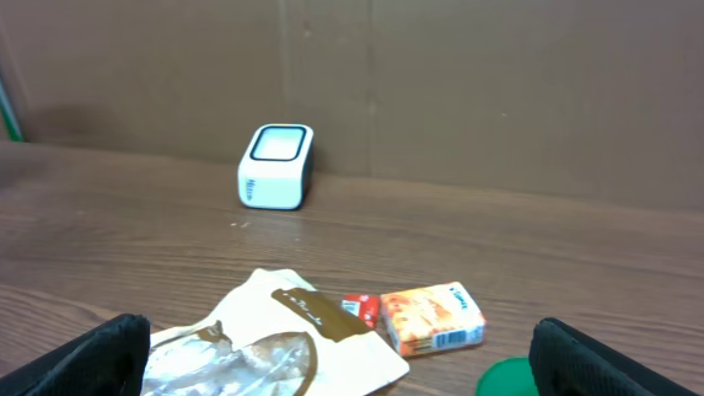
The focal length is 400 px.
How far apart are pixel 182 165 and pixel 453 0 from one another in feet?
1.719

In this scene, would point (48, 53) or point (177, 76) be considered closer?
point (177, 76)

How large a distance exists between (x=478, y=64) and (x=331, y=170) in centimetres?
28.2

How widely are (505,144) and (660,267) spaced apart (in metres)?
0.234

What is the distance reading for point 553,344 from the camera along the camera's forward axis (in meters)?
0.087

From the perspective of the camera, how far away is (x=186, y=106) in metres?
0.713

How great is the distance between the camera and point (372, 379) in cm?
28.4

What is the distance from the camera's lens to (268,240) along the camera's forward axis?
0.482 m

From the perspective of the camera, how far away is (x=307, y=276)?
0.418 meters

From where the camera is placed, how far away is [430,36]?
541 millimetres

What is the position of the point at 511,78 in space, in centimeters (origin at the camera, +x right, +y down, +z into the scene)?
(21.3, -16.0, 53.3)

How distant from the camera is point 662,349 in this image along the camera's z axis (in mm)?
327

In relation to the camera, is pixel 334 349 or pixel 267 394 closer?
pixel 267 394

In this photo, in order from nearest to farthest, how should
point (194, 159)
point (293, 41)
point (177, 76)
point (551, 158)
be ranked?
1. point (551, 158)
2. point (293, 41)
3. point (177, 76)
4. point (194, 159)

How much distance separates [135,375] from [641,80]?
1.965 ft

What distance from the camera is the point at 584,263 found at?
432 millimetres

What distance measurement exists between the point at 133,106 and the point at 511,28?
673 millimetres

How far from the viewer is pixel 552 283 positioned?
40.5 centimetres

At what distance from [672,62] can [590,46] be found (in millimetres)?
91

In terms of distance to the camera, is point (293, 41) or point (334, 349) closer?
point (334, 349)

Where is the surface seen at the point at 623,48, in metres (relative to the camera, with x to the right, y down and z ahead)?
(0.328, -0.180, 0.482)

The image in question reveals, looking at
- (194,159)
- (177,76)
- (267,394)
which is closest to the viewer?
(267,394)

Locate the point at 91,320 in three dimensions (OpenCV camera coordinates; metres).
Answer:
(-0.240, 0.113, 0.360)
